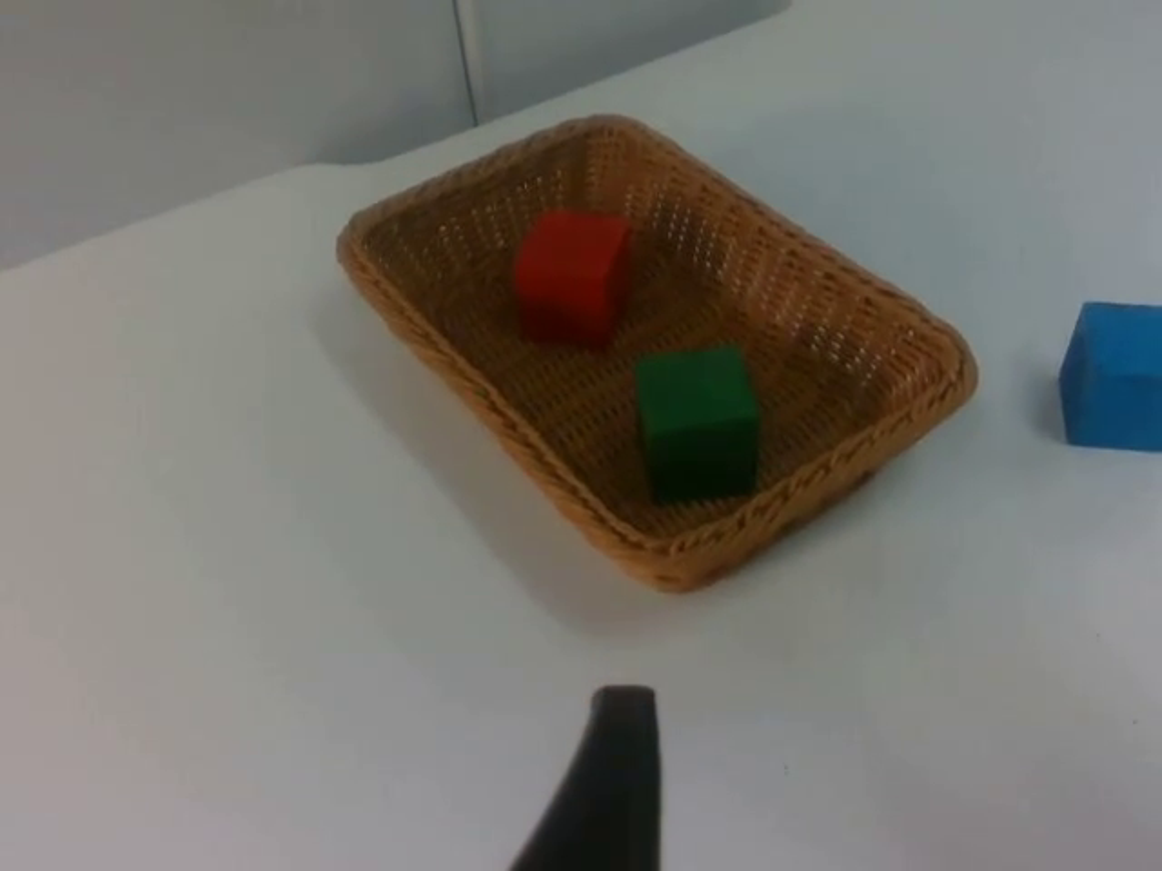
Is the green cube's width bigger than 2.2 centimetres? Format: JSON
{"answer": true}
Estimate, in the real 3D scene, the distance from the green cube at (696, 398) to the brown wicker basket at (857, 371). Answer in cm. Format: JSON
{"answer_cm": 9.9}
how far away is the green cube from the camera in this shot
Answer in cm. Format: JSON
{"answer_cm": 48.6}
